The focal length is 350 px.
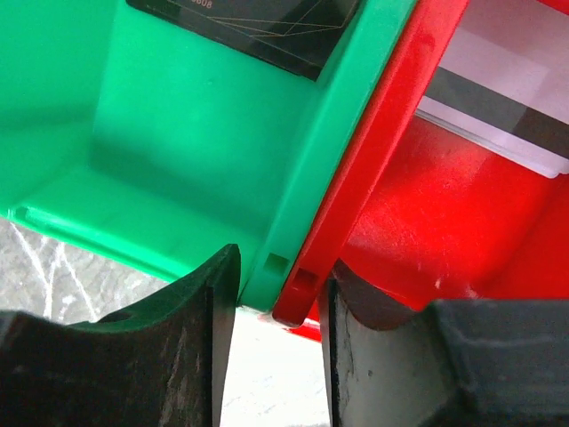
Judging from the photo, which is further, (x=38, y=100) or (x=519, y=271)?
(x=519, y=271)

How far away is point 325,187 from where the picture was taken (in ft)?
0.316

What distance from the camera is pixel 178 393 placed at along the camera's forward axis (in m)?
0.069

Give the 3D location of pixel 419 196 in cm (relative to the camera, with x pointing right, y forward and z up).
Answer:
(6.4, 17.3, 0.7)

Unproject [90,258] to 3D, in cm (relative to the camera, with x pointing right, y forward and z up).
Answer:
(-11.6, 20.1, -2.7)

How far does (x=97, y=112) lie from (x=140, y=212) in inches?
2.12

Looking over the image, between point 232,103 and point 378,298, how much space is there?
0.117m

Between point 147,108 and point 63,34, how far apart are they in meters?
0.043

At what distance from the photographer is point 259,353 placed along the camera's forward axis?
214mm

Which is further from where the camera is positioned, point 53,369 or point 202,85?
point 202,85

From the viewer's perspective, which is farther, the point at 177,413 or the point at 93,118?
the point at 93,118

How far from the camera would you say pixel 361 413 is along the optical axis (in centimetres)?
7.0

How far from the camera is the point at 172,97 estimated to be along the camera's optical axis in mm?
167

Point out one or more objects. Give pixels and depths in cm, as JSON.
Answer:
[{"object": "black credit card", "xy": [259, 32], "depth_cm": 15.1}, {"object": "red bin", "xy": [427, 213], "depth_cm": 17.6}, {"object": "green bin", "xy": [160, 134], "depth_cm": 17.3}]

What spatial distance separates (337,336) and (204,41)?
0.139 m

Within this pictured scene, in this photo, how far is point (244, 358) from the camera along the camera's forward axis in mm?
216

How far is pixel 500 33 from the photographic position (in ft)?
0.478

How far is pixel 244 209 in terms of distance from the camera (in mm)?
181
